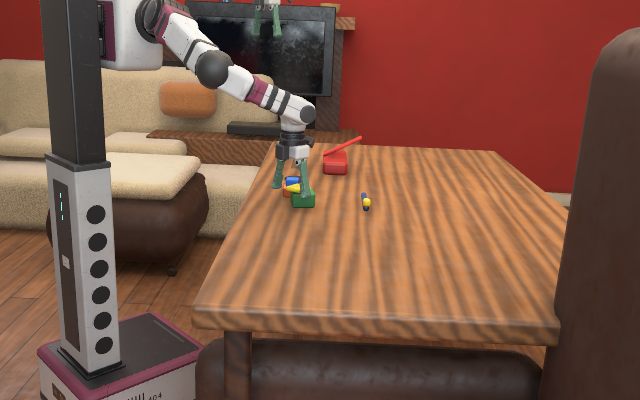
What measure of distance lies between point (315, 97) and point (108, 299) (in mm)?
2825

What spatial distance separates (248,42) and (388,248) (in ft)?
9.728

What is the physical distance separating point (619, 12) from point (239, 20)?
2.646 metres

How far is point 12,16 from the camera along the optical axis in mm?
4398

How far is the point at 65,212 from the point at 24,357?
932 millimetres

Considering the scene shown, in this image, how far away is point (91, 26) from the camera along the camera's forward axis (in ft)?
5.166

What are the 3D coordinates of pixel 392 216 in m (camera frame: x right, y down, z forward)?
(0.185, 0.042, 1.570)

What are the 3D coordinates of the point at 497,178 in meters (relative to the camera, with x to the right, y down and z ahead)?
(0.582, -0.071, 2.016)

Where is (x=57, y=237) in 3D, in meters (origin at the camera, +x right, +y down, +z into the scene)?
(-0.762, 0.109, 1.784)

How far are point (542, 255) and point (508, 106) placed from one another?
3.385m

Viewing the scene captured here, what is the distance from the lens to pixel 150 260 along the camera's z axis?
120.06 inches

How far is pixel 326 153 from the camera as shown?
6.626 feet

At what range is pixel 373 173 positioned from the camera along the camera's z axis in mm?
2008

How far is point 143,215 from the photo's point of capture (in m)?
2.952

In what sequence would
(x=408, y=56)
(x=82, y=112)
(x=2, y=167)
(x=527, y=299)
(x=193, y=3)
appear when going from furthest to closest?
(x=408, y=56) > (x=193, y=3) > (x=2, y=167) > (x=82, y=112) > (x=527, y=299)

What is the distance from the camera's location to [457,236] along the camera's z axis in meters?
1.442

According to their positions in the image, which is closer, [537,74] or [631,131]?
[631,131]

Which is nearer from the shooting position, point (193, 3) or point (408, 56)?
point (193, 3)

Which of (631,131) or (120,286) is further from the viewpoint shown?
(120,286)

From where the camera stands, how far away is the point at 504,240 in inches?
56.28

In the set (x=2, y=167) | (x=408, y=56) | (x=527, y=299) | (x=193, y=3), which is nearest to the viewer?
(x=527, y=299)

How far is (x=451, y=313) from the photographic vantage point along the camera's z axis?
1054mm

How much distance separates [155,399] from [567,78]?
3753 mm
